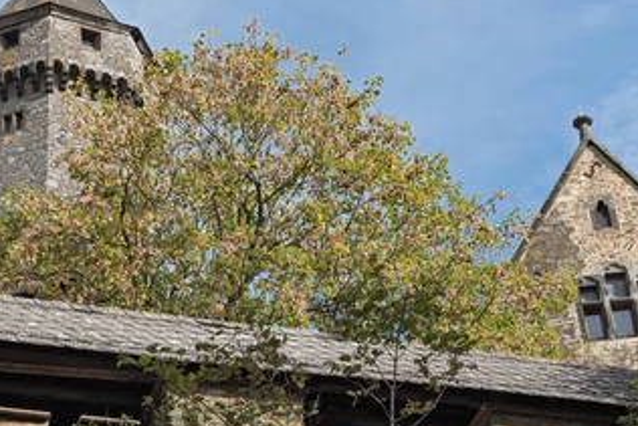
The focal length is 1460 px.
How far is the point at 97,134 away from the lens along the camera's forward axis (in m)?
23.5

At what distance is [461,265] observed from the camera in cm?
2257

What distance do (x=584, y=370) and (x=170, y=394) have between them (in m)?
5.42

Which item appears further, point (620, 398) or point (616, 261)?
point (616, 261)

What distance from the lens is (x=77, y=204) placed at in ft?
75.0

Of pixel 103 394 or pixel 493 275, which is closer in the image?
pixel 103 394

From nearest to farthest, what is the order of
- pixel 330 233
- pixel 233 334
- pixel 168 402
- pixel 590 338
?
pixel 168 402, pixel 233 334, pixel 330 233, pixel 590 338

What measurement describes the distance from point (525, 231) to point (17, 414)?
1474cm

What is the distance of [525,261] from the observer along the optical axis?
26913 millimetres

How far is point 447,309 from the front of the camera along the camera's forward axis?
1979 cm

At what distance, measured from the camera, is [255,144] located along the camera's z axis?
23.3 metres

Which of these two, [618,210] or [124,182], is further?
[618,210]

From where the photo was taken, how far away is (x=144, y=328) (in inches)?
502

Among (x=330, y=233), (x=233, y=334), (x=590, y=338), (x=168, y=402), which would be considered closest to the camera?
(x=168, y=402)

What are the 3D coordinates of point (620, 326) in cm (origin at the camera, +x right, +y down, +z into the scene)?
(559, 210, 2723)

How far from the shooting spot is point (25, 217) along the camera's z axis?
76.7 ft

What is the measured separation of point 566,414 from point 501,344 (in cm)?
893

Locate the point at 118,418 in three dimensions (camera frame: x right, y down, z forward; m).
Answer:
(-1.61, 1.65, 11.63)

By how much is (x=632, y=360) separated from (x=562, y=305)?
2727 millimetres

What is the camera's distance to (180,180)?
2305 centimetres

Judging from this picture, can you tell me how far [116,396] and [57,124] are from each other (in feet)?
75.8

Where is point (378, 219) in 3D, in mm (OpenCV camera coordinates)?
(932, 96, 22984)

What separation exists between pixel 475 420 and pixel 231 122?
11.3 m
